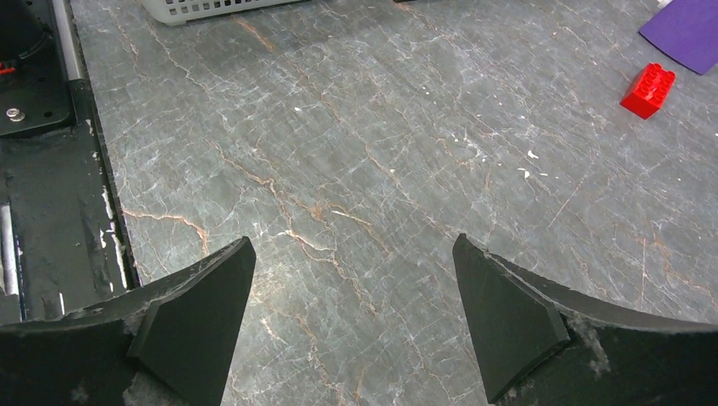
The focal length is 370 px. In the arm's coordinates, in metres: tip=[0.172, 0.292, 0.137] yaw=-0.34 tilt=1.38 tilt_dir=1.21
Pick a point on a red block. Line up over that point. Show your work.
Red block: pixel (649, 89)
Spot straight below the gripper: (330, 311)
Gap right in the image ≈ 0.331 m
Gap up in the image ≈ 0.237 m
Image right, in the arm's axes = (cos(yaw), sin(yaw)) = (cos(-0.34), sin(-0.34)) = (0.943, -0.333)
Image up, in the arm's axes = (-sin(yaw), cos(yaw)) = (0.333, 0.943)
Move = gap right * image right + gap up * image up = 0.331 * (0.943, -0.333) + 0.237 * (0.333, 0.943) = (0.391, 0.113) m
Target = tip + move = (0.172, 0.292) + (0.391, 0.113) = (0.563, 0.405) m
Length of the move = sqrt(0.391^2 + 0.113^2) = 0.407 m
Lined up to begin with (within 0.02 m)? 0.407 >= 0.02, so no
